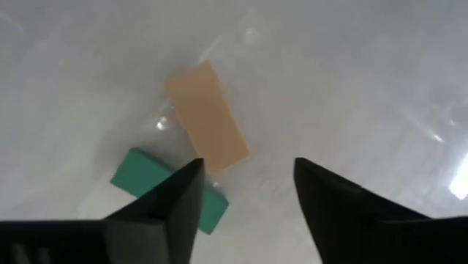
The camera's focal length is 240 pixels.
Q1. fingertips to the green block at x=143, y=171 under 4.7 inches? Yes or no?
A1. Yes.

